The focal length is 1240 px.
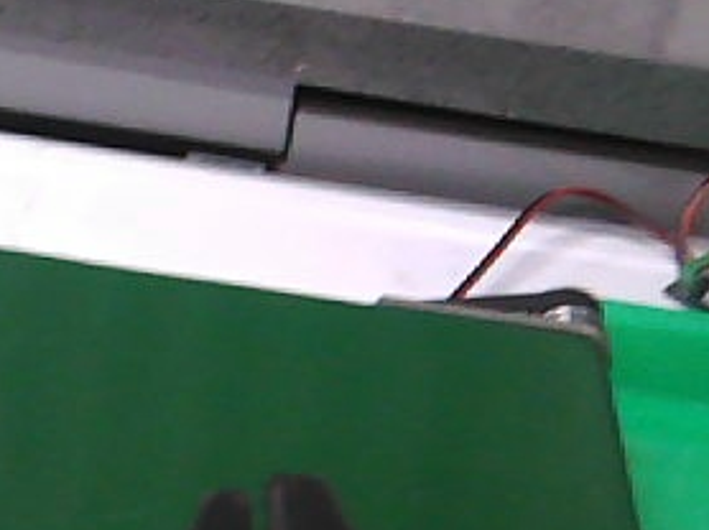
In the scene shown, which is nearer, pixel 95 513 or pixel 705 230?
pixel 95 513

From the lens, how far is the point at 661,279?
1.780ft

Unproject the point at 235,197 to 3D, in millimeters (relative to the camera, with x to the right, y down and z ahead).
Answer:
(-52, -30, 546)

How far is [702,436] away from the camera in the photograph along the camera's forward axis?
476mm

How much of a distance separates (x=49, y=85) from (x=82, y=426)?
9.56 inches

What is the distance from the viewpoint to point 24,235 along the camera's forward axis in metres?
0.515

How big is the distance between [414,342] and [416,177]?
18.1cm

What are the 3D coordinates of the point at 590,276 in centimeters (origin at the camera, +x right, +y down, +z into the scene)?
(10.0, 0.5, 53.9)

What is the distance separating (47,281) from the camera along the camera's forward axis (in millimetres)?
392

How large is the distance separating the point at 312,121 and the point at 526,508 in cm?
24.9

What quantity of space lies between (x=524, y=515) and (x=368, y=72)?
0.234 metres

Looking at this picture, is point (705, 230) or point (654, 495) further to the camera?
point (705, 230)

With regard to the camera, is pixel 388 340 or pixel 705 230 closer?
pixel 388 340

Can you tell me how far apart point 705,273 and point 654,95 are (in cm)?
7.7

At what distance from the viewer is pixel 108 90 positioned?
1.796 feet

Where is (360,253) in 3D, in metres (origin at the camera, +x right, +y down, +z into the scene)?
(0.003, -0.005, 0.534)

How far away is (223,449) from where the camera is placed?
35.0 cm

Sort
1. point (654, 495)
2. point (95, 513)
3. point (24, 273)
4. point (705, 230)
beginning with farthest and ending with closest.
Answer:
1. point (705, 230)
2. point (654, 495)
3. point (24, 273)
4. point (95, 513)

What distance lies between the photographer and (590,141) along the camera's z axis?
555 millimetres

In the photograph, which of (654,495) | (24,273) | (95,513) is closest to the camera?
(95,513)

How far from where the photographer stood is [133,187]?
54.3cm

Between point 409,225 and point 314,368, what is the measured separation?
18.0 cm

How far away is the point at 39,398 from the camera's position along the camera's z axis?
1.157 ft
